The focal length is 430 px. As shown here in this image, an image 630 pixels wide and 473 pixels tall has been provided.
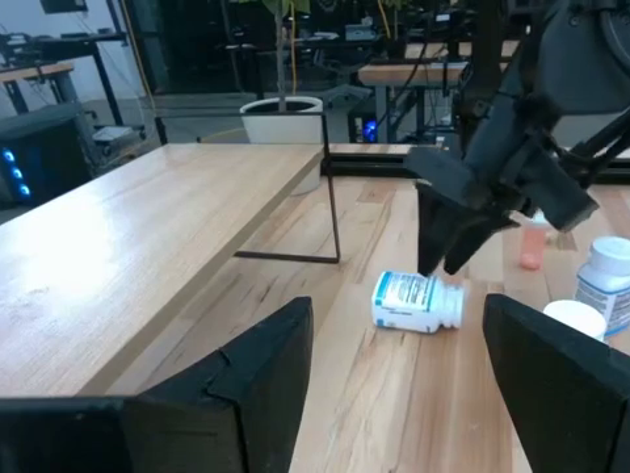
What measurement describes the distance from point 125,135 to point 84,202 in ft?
12.394

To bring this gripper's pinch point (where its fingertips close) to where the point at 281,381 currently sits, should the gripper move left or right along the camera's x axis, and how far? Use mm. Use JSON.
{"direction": "left", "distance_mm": 27}

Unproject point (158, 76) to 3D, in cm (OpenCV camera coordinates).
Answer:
(-171.1, -175.8, 488.0)

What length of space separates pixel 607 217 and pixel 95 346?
2.005 ft

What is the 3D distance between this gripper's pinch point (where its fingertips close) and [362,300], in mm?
351

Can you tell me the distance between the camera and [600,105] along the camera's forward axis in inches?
9.30

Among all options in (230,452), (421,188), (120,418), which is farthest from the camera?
(421,188)

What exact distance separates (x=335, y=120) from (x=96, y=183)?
312.4 cm

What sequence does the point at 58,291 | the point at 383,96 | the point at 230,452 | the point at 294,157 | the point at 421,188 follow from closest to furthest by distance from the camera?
the point at 230,452, the point at 58,291, the point at 421,188, the point at 294,157, the point at 383,96

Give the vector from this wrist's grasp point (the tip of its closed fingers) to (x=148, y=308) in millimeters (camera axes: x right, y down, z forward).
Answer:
(-107, 17, 123)

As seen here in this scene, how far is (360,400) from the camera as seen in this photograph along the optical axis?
1.112ft

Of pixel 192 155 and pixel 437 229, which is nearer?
pixel 437 229

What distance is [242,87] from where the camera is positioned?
491.1cm

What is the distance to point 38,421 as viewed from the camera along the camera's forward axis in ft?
0.125

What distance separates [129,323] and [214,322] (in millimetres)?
237

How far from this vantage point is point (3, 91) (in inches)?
144.39

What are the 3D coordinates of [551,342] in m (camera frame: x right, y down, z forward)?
(0.043, 0.019, 0.072)

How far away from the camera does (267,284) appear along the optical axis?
1.647ft

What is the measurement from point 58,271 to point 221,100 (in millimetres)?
4955

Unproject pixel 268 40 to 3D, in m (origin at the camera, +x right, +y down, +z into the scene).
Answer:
(-0.492, -2.130, 4.693)

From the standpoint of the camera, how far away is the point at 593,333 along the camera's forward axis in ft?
0.838

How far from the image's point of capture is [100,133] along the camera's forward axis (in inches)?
148.69

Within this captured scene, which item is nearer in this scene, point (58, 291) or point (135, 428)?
point (135, 428)

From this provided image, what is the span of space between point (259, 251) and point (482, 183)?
34.3 centimetres

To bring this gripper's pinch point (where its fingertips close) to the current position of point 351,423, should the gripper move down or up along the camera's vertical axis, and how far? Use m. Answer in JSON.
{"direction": "down", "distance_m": 0.123}

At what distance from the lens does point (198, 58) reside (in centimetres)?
479.3

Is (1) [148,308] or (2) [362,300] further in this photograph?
(2) [362,300]
